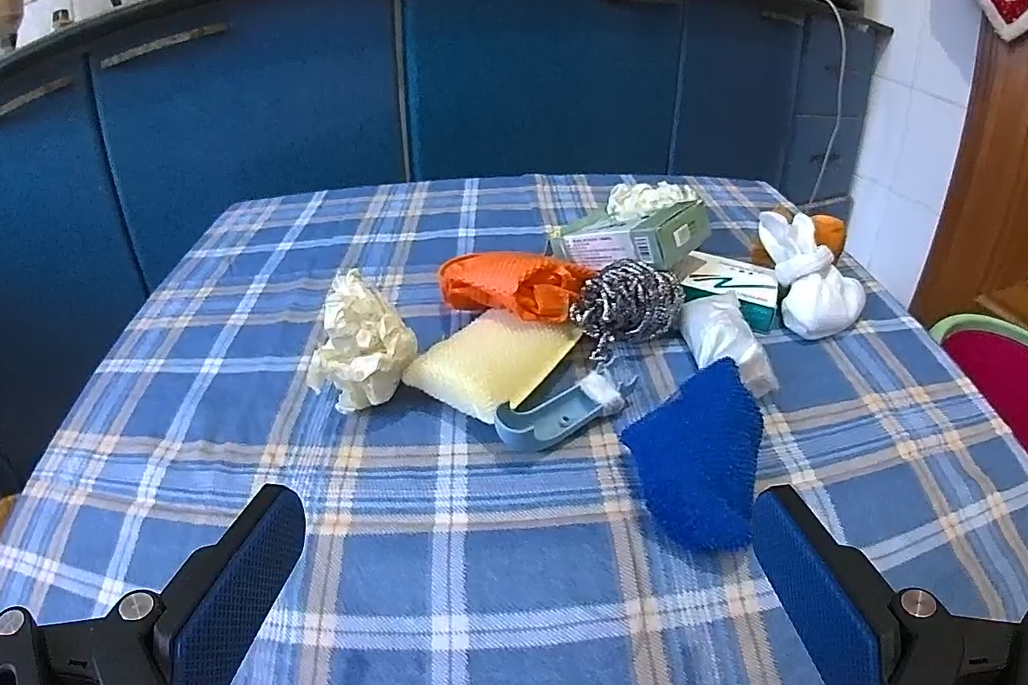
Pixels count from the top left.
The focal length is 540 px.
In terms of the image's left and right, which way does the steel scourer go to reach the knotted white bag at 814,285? right
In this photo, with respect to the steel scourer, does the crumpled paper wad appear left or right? left
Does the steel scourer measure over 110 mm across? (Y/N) N
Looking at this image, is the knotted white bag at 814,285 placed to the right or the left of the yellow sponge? right
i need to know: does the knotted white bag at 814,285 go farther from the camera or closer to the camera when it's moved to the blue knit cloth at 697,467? closer
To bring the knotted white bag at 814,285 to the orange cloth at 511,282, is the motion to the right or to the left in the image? left
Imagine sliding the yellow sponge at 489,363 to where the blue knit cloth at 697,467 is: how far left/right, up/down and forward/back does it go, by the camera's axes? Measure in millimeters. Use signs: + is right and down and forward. (+78, +34, -65)
